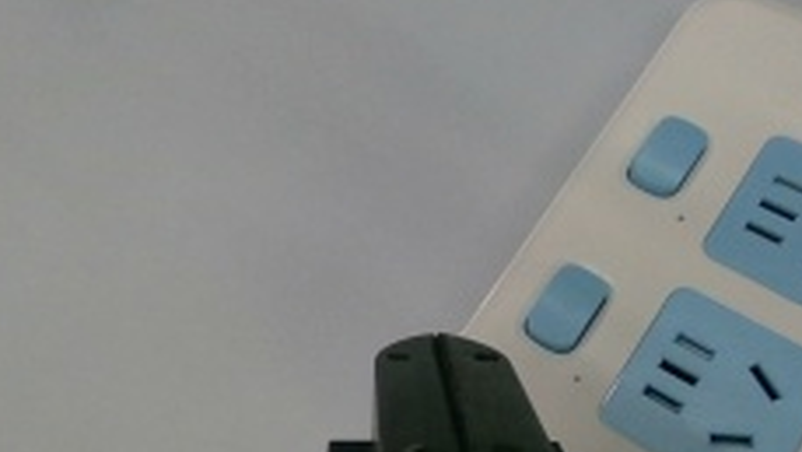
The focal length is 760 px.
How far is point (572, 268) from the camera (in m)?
0.15
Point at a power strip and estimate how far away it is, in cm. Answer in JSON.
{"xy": [695, 306], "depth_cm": 14.9}
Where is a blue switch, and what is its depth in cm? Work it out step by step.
Location: (670, 155)
Endpoints: (644, 140), (691, 171)
Size in pixels = √((691 - 644)² + (171 - 140)²) = 56 px
Real size ≈ 1.2 cm
Distance = focal length · real size / size in pixels = 760 · 1.2 / 56 = 16.3 cm
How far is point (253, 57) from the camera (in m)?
0.22
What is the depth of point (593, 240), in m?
0.16
